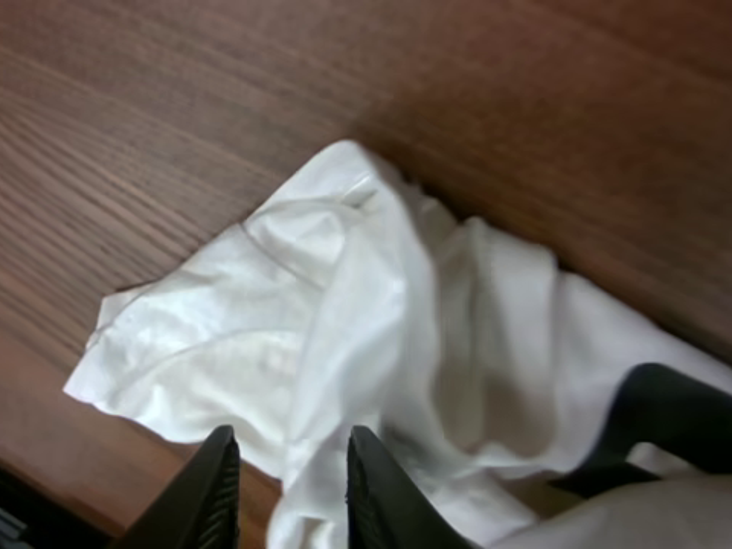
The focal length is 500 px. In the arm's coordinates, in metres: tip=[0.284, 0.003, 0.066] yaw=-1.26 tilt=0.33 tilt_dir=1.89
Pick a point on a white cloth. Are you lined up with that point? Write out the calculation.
White cloth: pixel (362, 311)
Spot straight below the gripper: (345, 337)
Gap right in the picture ≈ 0.003 m
Gap up in the picture ≈ 0.007 m
Picture right, in the arm's axes = (cos(yaw), sin(yaw)) = (cos(-1.26), sin(-1.26)) = (0.306, -0.952)
Picture up, in the arm's axes = (-sin(yaw), cos(yaw)) = (0.952, 0.306)
Move = gap right * picture right + gap up * picture up = 0.003 * (0.306, -0.952) + 0.007 * (0.952, 0.306) = (0.008, -0.001) m
Goal = tip + move = (0.284, 0.003) + (0.008, -0.001) = (0.292, 0.002) m
Length of the move = sqrt(0.008^2 + (-0.001)^2) = 0.008 m
Lined up (within 0.02 m)? 0.008 < 0.02, so yes
